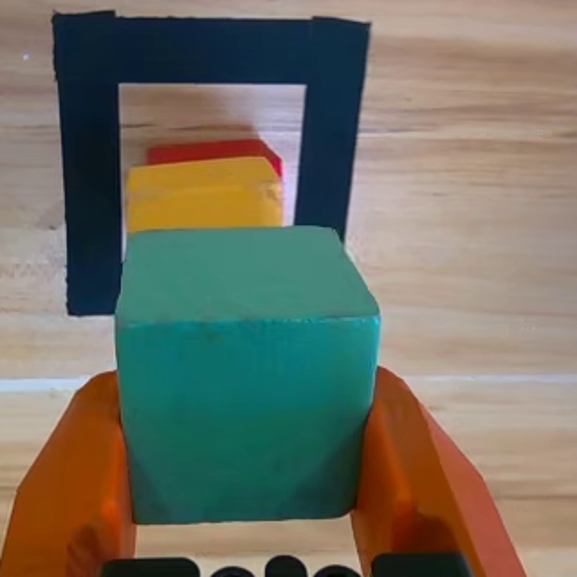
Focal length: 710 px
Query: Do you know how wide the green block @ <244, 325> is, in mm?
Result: 38 mm, roughly.
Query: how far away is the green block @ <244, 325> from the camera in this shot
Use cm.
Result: 10.2 cm or so.
